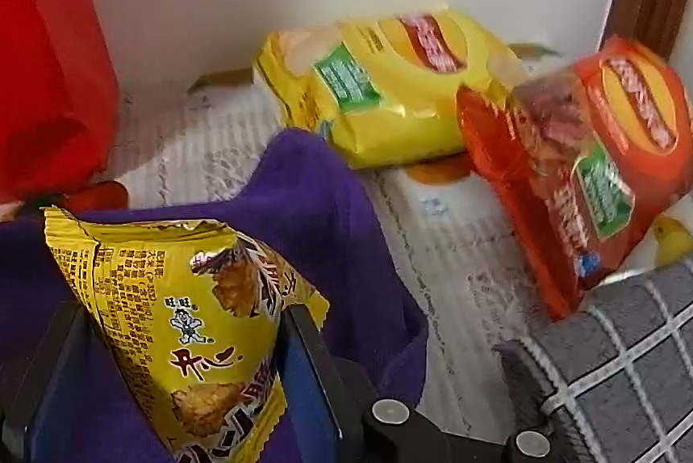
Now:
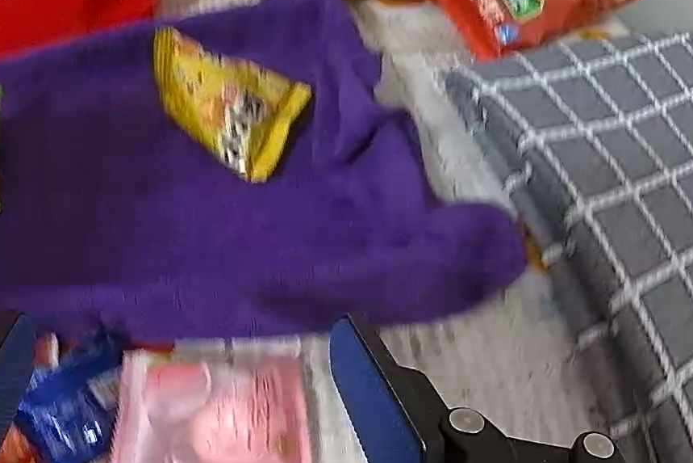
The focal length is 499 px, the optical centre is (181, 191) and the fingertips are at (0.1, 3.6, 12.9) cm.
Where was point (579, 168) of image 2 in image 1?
out of view
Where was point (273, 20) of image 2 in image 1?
[270, 227]
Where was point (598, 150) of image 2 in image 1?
out of view
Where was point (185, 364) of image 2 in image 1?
out of view
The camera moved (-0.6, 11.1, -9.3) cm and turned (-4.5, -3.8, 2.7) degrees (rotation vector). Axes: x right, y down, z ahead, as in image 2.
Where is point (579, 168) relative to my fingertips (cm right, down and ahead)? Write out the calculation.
Match in image 1: out of view, so can't triangulate
Estimated depth ≈ 17.4 cm
Right of the camera ≈ 18.2 cm
Down from the camera ≈ -1.1 cm
Offset = (right, down, depth) − fingertips = (18.2, -1.1, 17.4) − (0.1, 3.6, 12.9) = (18.1, -4.7, 4.5) cm
Would closing now pinch that exact spot? no
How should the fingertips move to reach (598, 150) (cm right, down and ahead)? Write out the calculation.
Match in image 1: out of view, so can't triangulate
Estimated depth ≈ 17.9 cm
Right of the camera ≈ 20.3 cm
Down from the camera ≈ -2.0 cm
Offset = (right, down, depth) − fingertips = (20.3, -2.0, 17.9) − (0.1, 3.6, 12.9) = (20.2, -5.6, 5.0) cm
Would closing now pinch that exact spot? no
